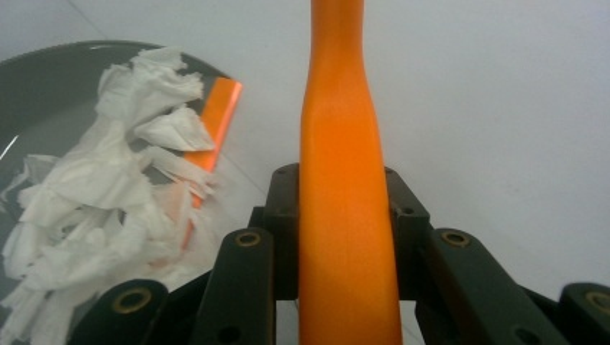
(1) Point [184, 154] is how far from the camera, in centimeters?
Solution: 18.1 cm.
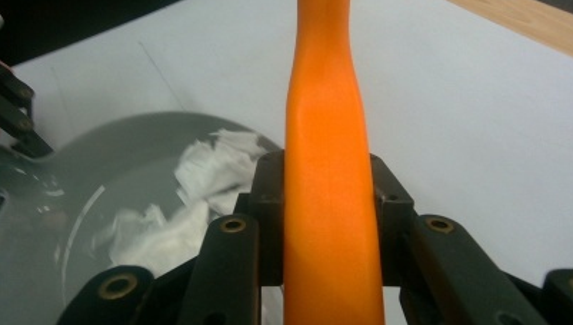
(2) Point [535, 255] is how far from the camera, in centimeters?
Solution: 18.2 cm.
